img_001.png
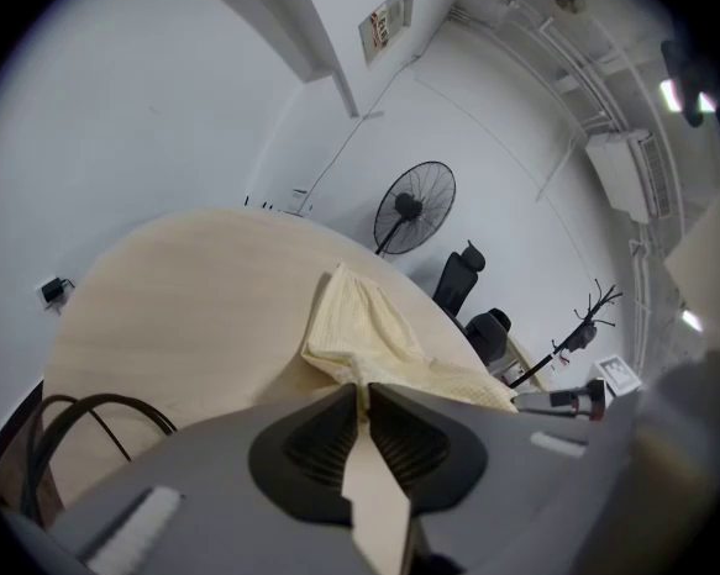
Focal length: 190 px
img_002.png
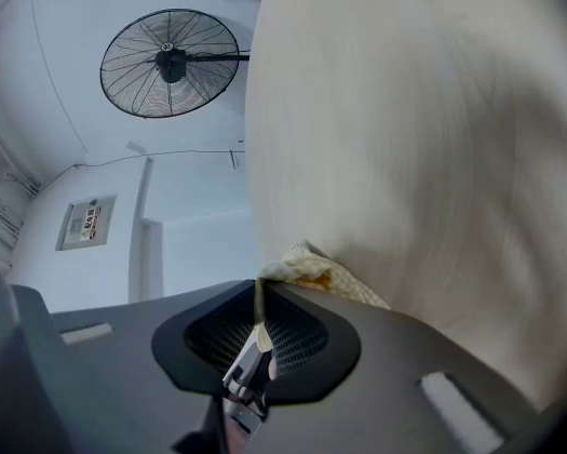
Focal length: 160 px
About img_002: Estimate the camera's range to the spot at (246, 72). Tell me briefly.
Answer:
88.8 centimeters or so.
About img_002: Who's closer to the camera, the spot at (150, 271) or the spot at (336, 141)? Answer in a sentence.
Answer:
Pretty sure it's the spot at (336, 141).
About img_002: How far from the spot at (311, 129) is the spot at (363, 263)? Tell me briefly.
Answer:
About 14.3 centimeters, straight-line.
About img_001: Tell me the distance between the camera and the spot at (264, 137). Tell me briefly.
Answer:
Estimated at 77.7 centimeters.
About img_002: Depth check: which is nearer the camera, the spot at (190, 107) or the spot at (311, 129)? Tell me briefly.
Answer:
the spot at (311, 129)
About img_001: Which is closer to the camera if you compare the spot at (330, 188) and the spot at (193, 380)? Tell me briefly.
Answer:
The spot at (193, 380), it seems.
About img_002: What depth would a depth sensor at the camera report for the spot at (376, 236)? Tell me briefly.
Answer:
Looks like 12.2 centimeters.
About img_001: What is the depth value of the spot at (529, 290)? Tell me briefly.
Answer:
Close to 178.2 centimeters.
